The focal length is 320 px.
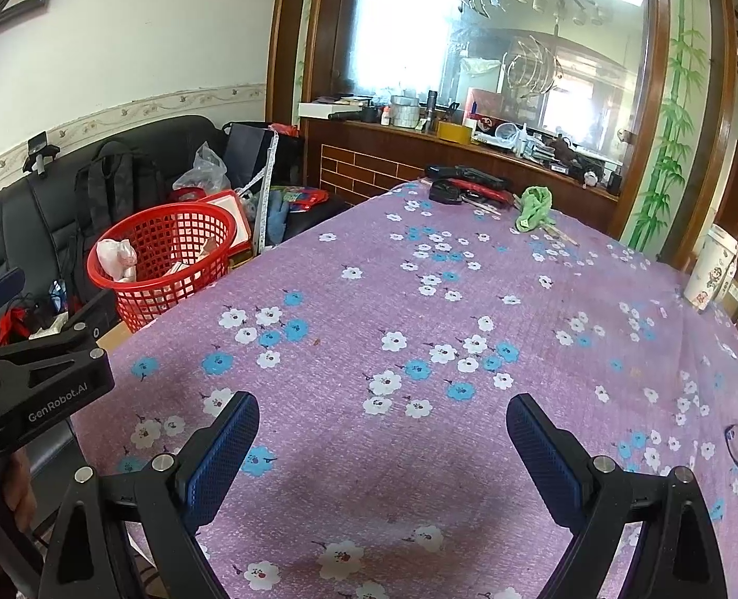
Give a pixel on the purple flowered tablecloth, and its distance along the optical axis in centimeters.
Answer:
(441, 310), 32.9 centimeters

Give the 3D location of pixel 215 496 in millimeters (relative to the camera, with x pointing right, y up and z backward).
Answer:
(-42, -53, -68)

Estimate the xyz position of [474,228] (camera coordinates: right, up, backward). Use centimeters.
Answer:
(18.0, 12.2, -52.3)

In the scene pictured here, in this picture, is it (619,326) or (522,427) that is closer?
(522,427)

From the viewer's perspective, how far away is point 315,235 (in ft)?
1.401

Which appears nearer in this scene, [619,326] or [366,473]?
[366,473]

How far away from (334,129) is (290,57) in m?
0.550

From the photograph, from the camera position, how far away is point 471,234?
500 millimetres

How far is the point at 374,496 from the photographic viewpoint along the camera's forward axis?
0.172 meters

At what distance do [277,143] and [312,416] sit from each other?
1.126m

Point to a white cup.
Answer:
[711,268]

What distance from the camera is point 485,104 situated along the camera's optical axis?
893 millimetres

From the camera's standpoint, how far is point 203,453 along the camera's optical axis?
0.071 metres

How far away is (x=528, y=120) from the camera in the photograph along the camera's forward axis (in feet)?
2.756

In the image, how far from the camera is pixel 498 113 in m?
0.885

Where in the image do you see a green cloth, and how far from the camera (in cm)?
[536,205], 57.2 cm

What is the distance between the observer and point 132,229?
36.5 cm

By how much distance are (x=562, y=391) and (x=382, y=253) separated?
0.272m

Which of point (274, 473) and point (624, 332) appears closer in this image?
point (274, 473)

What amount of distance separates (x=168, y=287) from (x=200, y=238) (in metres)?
0.163

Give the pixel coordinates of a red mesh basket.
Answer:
[200,216]
